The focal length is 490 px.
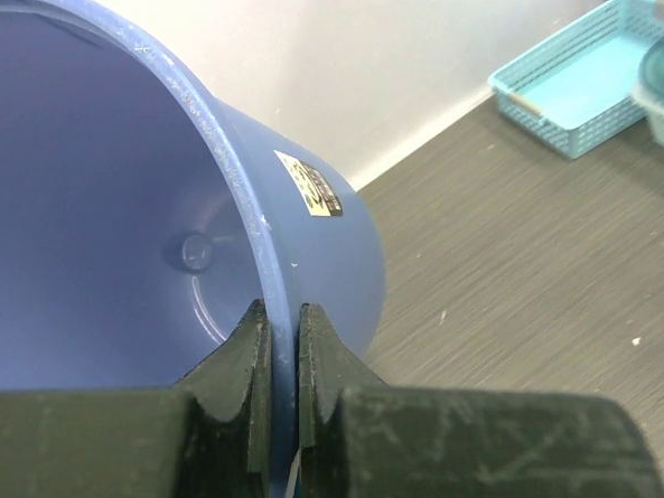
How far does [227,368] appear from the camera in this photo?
0.09 meters

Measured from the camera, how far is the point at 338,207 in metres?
0.23

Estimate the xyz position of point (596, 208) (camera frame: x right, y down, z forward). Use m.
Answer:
(0.398, -0.061, 0.766)

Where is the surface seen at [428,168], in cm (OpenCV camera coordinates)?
(18.0, -15.3, 93.6)

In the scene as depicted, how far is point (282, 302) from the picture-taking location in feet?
0.39

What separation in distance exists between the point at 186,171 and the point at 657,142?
808mm

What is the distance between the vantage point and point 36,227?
0.764ft

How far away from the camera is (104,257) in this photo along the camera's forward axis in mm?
254

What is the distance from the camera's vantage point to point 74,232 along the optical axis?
0.24m

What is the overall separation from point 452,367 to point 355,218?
51.5 cm

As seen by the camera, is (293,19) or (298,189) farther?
(293,19)

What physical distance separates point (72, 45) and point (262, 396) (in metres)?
0.17

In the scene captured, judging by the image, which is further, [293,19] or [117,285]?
[293,19]

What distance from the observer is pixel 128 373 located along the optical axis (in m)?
0.25

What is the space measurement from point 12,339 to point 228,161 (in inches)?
7.34

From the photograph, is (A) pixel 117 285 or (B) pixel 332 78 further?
(B) pixel 332 78

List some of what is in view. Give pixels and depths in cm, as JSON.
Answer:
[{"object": "container", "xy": [40, 204], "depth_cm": 23.1}]

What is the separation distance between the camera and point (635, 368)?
0.62m
